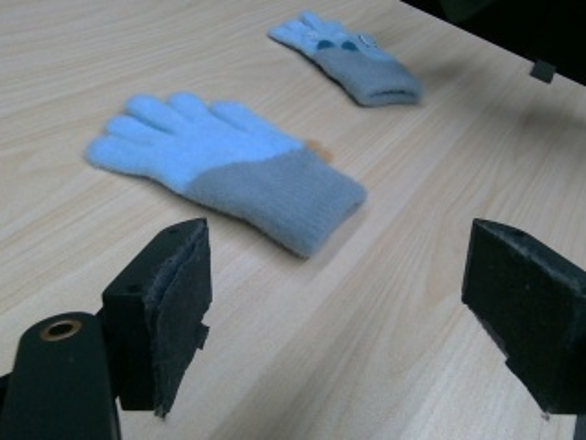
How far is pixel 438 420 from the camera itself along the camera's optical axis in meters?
0.14

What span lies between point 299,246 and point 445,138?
0.518 feet

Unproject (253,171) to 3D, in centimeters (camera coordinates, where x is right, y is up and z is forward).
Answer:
(-1.9, 2.3, 19.2)

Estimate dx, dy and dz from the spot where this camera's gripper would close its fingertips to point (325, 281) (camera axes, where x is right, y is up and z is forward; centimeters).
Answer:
(0.1, -1.9, 6.0)

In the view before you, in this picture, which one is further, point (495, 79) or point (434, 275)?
point (495, 79)

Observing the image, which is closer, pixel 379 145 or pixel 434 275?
pixel 434 275

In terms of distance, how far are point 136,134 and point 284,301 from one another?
116 millimetres

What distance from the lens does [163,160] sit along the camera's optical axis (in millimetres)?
191

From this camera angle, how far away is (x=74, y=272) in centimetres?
15.5

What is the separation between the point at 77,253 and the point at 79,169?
0.05 metres

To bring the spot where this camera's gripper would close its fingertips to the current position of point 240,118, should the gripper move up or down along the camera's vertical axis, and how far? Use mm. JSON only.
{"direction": "up", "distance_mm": 65}

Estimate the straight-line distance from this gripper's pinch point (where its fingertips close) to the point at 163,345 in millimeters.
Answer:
57

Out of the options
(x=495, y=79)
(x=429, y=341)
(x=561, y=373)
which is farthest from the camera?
(x=495, y=79)

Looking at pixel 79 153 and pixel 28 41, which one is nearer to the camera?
pixel 79 153

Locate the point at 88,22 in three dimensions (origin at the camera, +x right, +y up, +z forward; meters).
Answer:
(-0.143, 0.139, 0.282)

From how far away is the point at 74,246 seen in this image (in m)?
0.16

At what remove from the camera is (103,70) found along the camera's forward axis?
248 mm

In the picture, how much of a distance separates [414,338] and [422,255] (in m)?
0.05

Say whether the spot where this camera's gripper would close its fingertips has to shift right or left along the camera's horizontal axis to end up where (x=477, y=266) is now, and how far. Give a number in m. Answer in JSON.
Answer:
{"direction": "right", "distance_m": 0.030}

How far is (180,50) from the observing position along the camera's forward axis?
281mm

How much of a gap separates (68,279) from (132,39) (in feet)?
0.64

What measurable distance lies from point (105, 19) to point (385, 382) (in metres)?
0.30

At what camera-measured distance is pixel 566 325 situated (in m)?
0.07

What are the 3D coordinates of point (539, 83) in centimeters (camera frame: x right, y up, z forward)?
(23.2, 12.9, 36.5)

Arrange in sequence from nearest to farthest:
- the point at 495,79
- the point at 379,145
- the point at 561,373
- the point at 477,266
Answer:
the point at 561,373, the point at 477,266, the point at 379,145, the point at 495,79

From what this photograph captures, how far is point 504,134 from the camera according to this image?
0.29 metres

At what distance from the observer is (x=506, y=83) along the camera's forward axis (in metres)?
0.35
